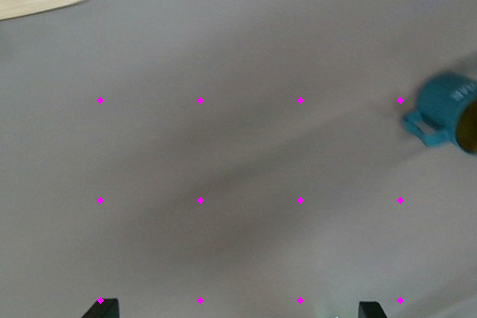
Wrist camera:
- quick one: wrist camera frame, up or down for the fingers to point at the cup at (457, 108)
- up
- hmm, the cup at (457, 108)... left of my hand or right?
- right
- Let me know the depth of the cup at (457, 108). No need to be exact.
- 18 in
